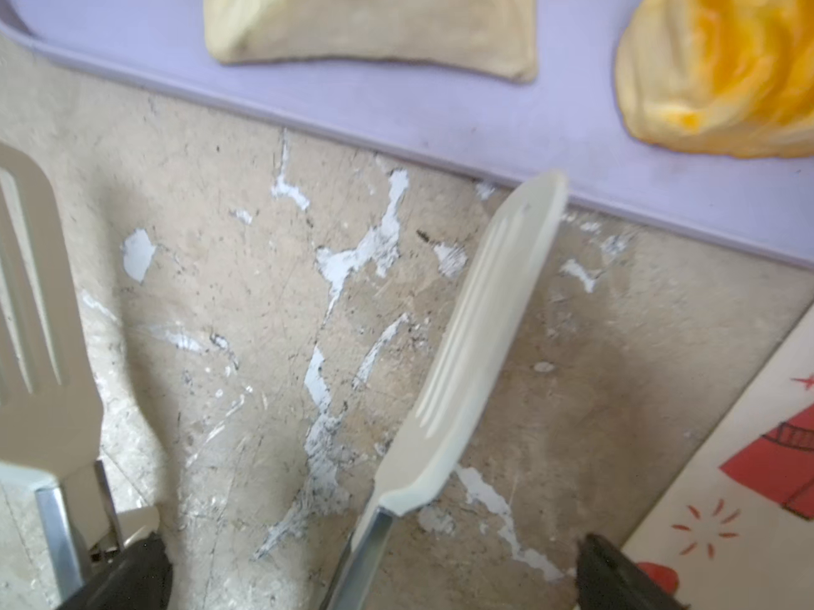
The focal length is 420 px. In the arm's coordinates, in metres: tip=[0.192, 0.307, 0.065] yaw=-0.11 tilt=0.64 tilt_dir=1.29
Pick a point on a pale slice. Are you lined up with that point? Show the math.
Pale slice: pixel (441, 5)
Spot straight below the gripper: (360, 537)
Offset right in the picture ~ 0.028 m
Offset up in the picture ~ 0.160 m
Picture right, in the arm's axes = (cos(yaw), sin(yaw)) = (cos(-0.11), sin(-0.11)) = (0.994, -0.110)
Picture up, in the arm's axes = (-sin(yaw), cos(yaw)) = (0.110, 0.994)
Move = offset right * picture right + offset up * picture up = 0.028 * (0.994, -0.110) + 0.160 * (0.110, 0.994) = (0.045, 0.156) m
New position = tip + move = (0.192, 0.307) + (0.045, 0.156) = (0.237, 0.463) m
Distance to move = sqrt(0.045**2 + 0.156**2) = 0.162 m
Lined up (within 0.02 m)? 0.162 >= 0.02, so no
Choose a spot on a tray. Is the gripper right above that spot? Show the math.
Tray: pixel (103, 7)
Spot straight below the gripper: (360, 537)
Offset right in the picture ~ -0.097 m
Offset up in the picture ~ 0.169 m
Picture right, in the arm's axes = (cos(yaw), sin(yaw)) = (cos(-0.11), sin(-0.11)) = (0.994, -0.110)
Picture up, in the arm's axes = (-sin(yaw), cos(yaw)) = (0.110, 0.994)
Move = offset right * picture right + offset up * picture up = -0.097 * (0.994, -0.110) + 0.169 * (0.110, 0.994) = (-0.078, 0.179) m
New position = tip + move = (0.192, 0.307) + (-0.078, 0.179) = (0.114, 0.486) m
Distance to move = sqrt((-0.078)**2 + 0.179**2) = 0.195 m
Lined up (within 0.02 m)? 0.195 >= 0.02, so no
